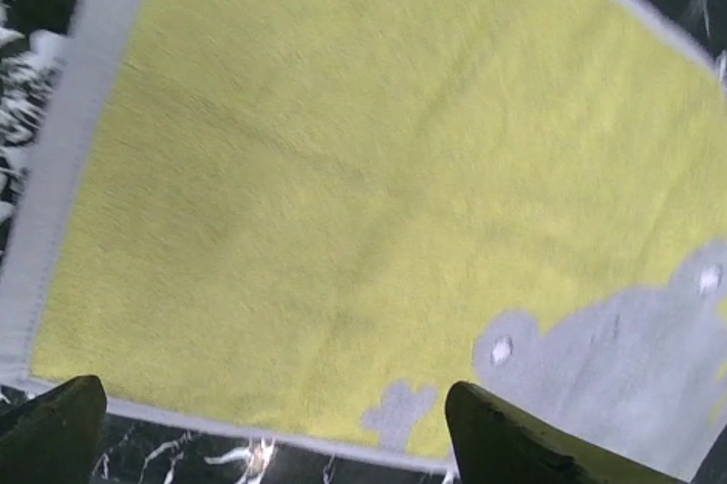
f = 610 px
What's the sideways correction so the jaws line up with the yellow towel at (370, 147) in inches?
1.5 inches right
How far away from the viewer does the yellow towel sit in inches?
10.0 inches
